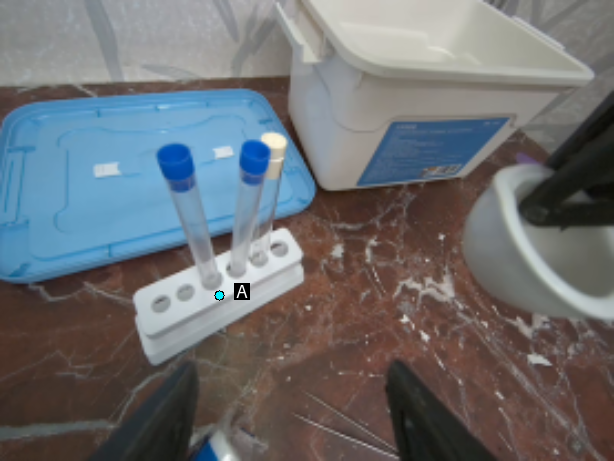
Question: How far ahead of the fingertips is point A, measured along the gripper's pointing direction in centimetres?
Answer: 10.6 cm

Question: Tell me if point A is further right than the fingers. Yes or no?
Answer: no

